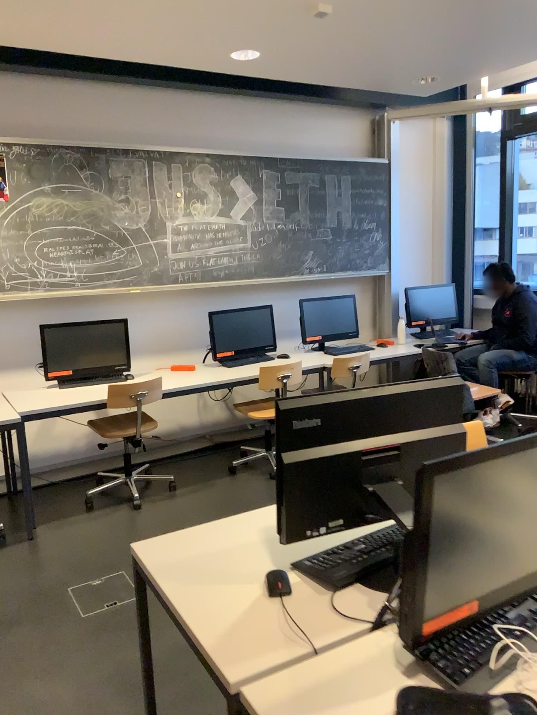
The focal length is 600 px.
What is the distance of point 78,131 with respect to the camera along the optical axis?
430 centimetres

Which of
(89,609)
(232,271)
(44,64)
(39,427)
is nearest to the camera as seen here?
(89,609)

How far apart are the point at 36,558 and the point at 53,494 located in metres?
0.92

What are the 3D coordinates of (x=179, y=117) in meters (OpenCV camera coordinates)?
(-0.70, -1.84, 4.70)

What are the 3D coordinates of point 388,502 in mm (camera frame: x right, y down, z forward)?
(329, 415, 1613)

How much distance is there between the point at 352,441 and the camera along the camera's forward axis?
1.57m

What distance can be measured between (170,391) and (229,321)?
0.88 meters

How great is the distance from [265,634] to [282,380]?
2927 millimetres

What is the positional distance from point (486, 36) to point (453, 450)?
120 inches

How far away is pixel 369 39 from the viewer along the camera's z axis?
3.56 meters

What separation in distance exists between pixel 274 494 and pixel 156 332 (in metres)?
3.43

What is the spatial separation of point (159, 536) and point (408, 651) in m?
0.85

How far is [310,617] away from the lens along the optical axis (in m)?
1.36

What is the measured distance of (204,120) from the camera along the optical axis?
481cm

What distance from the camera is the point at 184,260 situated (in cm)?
460

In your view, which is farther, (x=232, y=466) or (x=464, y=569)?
(x=232, y=466)

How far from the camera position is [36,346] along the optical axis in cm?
432

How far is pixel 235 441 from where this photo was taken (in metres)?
4.93

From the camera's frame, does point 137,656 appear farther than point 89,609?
No

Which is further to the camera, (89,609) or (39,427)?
(39,427)

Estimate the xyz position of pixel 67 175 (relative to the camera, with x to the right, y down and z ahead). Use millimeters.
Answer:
(-1372, -1192, 4082)

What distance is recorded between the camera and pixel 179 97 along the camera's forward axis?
15.3 ft

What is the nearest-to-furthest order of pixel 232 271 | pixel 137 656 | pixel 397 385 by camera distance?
1. pixel 397 385
2. pixel 137 656
3. pixel 232 271
